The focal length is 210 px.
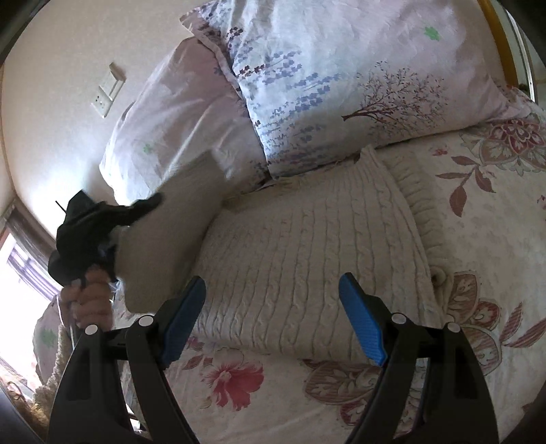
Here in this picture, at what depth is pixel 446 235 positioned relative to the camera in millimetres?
131

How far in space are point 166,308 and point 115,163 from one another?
1.651 ft

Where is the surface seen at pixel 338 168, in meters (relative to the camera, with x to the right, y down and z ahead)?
(0.091, -0.075, 0.273)

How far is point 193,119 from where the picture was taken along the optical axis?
0.323m

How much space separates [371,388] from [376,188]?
0.586ft

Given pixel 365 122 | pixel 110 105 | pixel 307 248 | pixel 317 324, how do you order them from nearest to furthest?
1. pixel 317 324
2. pixel 307 248
3. pixel 365 122
4. pixel 110 105

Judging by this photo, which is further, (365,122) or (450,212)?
(365,122)

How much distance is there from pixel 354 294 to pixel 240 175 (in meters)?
0.315

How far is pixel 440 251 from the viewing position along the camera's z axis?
0.128 metres

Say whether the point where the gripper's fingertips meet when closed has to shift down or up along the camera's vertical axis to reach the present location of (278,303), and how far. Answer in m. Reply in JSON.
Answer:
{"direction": "down", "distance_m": 0.030}

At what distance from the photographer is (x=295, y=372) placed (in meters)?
0.135

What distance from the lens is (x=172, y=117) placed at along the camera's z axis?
316mm

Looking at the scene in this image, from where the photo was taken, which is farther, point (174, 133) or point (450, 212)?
point (174, 133)

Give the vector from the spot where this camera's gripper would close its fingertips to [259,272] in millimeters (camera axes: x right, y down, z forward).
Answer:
(-14, 12, 71)

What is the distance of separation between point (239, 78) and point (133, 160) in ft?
0.918

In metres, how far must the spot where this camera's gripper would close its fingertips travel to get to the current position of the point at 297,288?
0.044

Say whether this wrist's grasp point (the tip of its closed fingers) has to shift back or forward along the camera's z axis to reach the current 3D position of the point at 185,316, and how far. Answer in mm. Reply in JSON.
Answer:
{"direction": "back", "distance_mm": 47}

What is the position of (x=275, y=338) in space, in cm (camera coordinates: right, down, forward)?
(0.2, 8.9, 14.4)

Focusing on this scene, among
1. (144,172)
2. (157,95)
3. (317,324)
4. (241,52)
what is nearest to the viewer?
(317,324)

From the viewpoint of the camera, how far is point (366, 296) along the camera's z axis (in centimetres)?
8.7

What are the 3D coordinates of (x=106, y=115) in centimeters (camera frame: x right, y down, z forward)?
(-52.8, -34.1, 44.5)

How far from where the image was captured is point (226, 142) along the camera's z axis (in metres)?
0.343

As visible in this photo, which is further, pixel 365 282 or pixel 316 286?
pixel 316 286

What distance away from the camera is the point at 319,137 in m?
0.257

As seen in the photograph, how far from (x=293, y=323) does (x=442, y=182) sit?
0.198 metres

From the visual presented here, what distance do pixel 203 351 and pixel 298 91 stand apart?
1.129 ft

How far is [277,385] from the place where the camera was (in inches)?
5.22
